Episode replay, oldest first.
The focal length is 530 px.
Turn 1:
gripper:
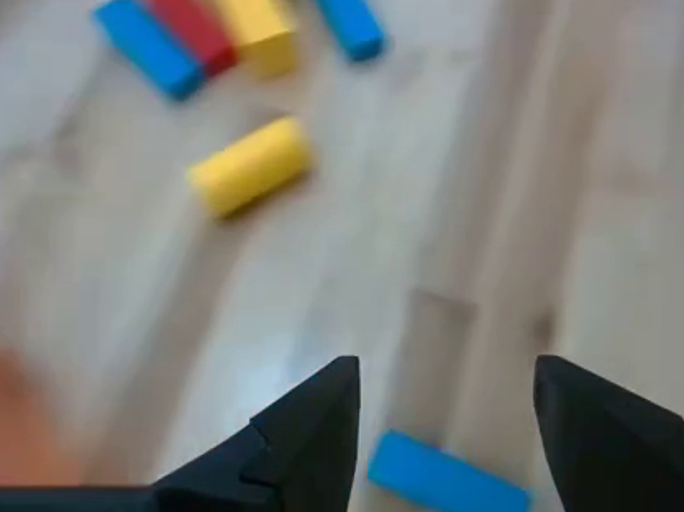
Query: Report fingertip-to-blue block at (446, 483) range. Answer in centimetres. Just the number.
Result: 15.0
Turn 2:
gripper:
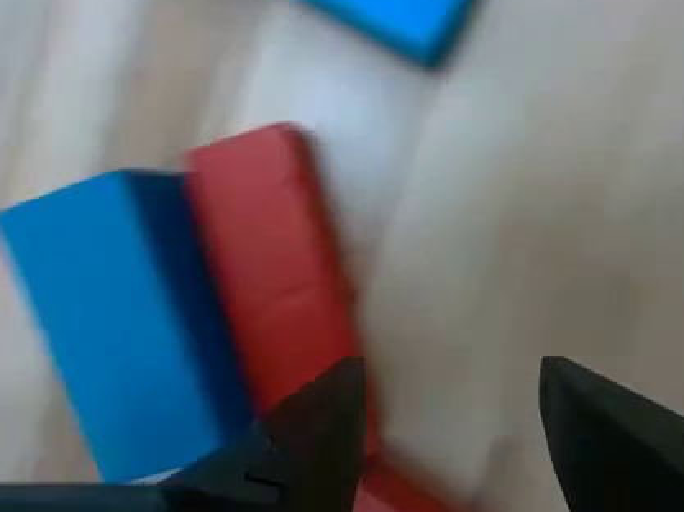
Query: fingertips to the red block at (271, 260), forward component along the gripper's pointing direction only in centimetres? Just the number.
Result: 1.1
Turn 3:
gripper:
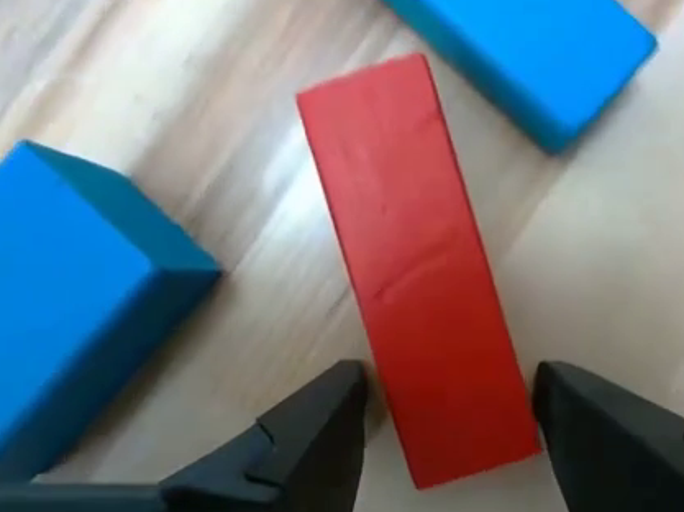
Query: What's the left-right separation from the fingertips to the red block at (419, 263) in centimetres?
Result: 0.7 left
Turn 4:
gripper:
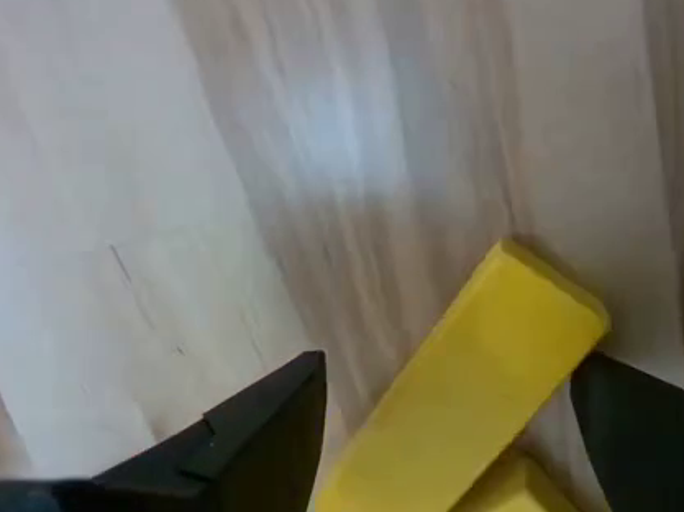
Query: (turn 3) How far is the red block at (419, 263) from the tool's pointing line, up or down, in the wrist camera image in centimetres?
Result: 2.9 up
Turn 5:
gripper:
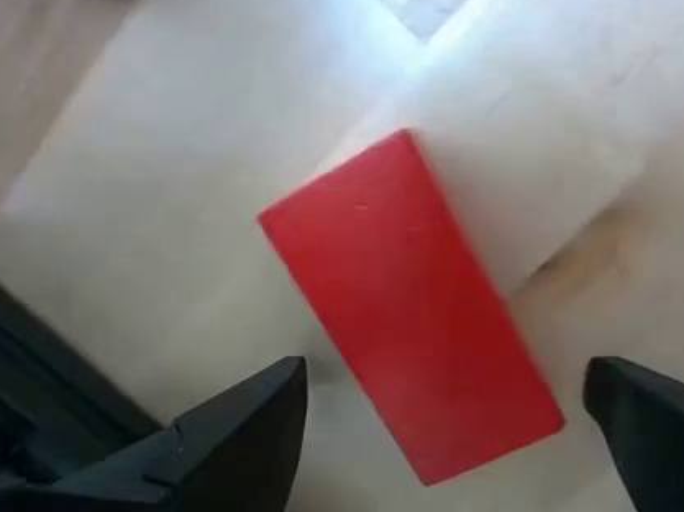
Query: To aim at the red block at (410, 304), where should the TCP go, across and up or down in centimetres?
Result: 0.8 left; 2.2 up
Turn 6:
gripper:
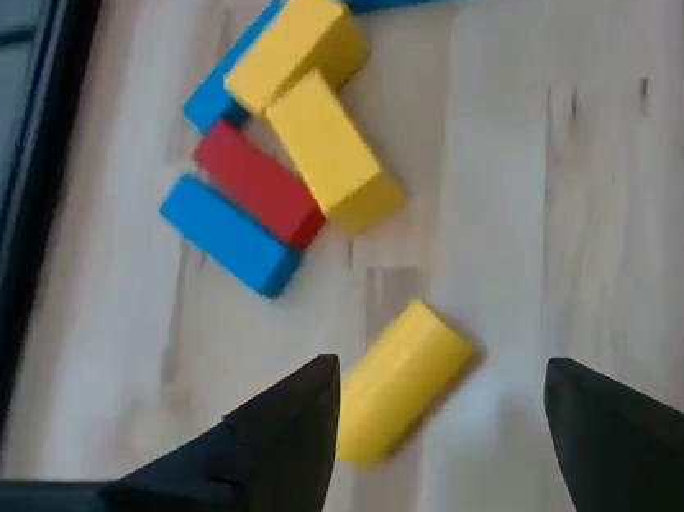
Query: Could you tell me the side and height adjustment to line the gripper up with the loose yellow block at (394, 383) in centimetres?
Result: 1.2 left; 4.1 down
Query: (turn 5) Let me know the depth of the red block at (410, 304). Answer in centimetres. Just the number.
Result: 9.0
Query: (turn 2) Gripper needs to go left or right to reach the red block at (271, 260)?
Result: left
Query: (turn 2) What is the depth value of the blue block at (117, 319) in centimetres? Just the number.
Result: 10.1
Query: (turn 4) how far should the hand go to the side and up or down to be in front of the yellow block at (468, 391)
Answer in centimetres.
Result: 0.4 right; 0.1 down
